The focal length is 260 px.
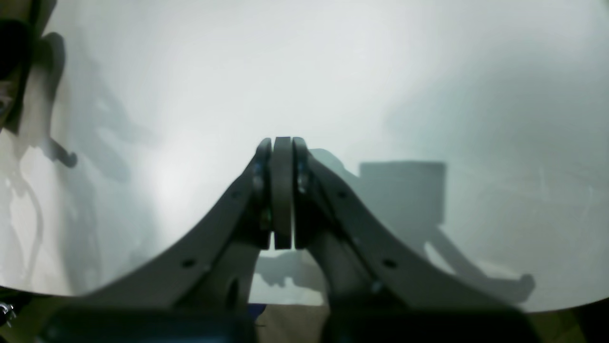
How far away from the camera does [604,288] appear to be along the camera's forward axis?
0.436 feet

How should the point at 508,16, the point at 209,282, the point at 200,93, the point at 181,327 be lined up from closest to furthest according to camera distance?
the point at 181,327 < the point at 209,282 < the point at 508,16 < the point at 200,93

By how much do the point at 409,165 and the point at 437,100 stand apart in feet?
0.121

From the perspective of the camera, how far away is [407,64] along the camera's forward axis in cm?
13.6

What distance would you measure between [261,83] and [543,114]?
14.9 centimetres

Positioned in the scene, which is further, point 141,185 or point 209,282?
point 141,185

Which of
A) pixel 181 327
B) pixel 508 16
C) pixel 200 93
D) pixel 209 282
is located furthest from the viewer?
pixel 200 93

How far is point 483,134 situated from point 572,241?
0.235 ft

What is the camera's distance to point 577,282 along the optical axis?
0.135 m

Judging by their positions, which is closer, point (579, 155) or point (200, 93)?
point (579, 155)

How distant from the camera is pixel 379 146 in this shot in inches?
5.89

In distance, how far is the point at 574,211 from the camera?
0.423 feet

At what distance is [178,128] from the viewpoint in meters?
0.186

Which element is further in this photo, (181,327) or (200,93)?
(200,93)

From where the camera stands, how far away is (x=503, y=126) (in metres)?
0.131

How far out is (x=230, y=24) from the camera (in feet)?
0.524

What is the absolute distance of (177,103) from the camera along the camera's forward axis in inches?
7.15

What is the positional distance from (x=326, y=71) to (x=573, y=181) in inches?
5.39

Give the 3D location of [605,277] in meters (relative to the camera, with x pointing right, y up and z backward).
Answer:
(0.156, -0.055, -0.132)

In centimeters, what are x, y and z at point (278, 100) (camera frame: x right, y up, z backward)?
(-1.7, 4.4, -16.1)

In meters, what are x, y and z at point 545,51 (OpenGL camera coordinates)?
(0.113, 0.056, -0.120)

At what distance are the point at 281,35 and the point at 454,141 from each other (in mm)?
114

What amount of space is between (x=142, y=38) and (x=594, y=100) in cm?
26.2
